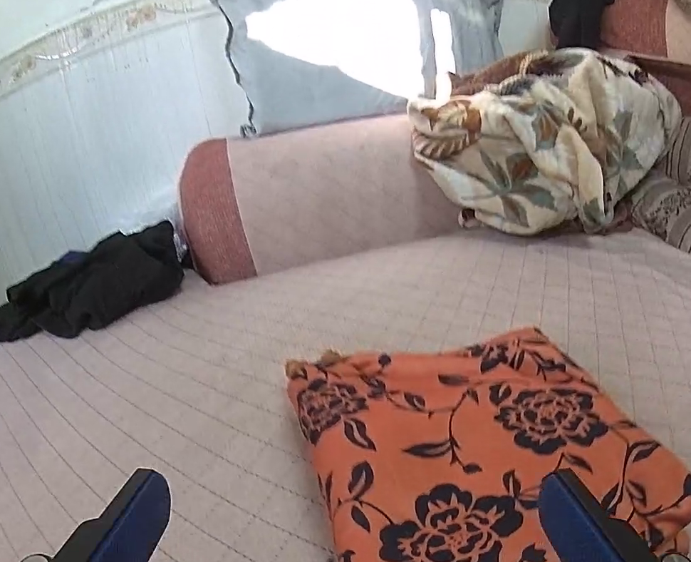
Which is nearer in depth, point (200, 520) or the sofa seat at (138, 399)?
Point (200, 520) is closer to the camera.
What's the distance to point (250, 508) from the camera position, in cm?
Close to 29.7 centimetres.
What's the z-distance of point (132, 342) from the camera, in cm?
Its depth is about 55.3 centimetres.
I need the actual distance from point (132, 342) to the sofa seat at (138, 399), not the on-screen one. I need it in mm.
138 millimetres
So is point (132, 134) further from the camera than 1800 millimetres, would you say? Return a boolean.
false
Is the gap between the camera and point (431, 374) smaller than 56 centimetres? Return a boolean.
true
